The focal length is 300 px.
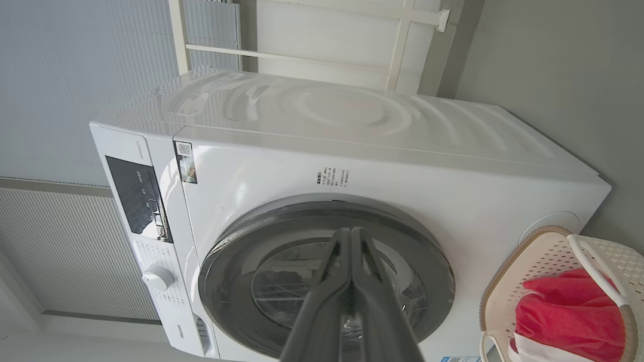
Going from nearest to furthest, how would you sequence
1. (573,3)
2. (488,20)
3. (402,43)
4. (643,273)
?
(643,273) < (573,3) < (488,20) < (402,43)

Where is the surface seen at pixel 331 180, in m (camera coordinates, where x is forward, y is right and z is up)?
(0.454, 0.013, 0.001)

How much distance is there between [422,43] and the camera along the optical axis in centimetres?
126.9

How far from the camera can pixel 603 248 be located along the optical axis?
0.351 m

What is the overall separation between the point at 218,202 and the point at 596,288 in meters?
0.602

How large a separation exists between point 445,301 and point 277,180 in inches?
14.97

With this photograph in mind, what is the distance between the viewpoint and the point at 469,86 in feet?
3.428

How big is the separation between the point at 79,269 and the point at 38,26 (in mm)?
1291

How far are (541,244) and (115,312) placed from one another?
7.744 feet

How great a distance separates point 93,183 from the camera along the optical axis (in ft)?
5.216

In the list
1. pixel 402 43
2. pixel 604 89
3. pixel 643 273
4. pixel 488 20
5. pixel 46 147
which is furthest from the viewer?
pixel 46 147

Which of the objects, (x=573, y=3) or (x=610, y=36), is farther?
(x=573, y=3)

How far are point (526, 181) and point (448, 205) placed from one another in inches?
4.73

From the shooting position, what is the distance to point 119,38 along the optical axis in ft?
4.269

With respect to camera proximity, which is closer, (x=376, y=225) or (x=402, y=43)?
(x=376, y=225)

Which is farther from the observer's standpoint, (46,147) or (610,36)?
(46,147)

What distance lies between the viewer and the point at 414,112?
0.687 metres

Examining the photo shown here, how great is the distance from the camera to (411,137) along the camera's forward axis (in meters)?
0.521

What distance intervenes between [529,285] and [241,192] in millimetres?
539

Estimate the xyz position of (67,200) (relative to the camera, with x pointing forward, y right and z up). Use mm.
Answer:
(1596, -1339, -104)

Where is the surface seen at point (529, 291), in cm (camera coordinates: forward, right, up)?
(51.4, 39.3, -20.9)

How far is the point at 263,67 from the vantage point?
1.334 meters

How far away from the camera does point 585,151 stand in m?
0.524
